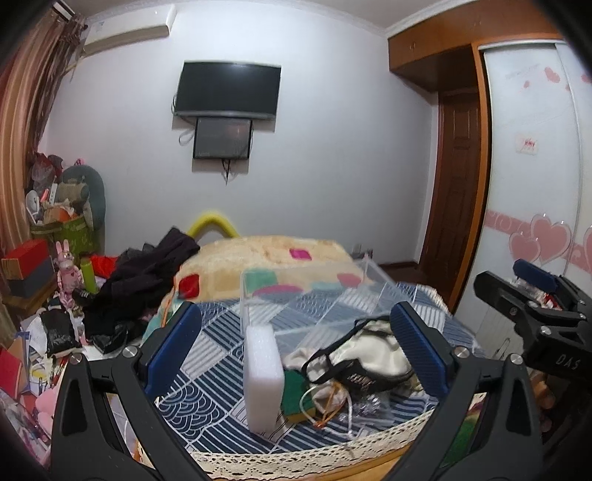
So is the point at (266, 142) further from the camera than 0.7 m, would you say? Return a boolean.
True
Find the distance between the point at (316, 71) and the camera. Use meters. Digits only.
1.46
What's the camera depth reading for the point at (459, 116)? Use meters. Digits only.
1.59
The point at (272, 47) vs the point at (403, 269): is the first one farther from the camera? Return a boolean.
False
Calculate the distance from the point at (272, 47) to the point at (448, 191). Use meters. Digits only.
2.07
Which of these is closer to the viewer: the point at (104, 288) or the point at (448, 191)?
point at (104, 288)
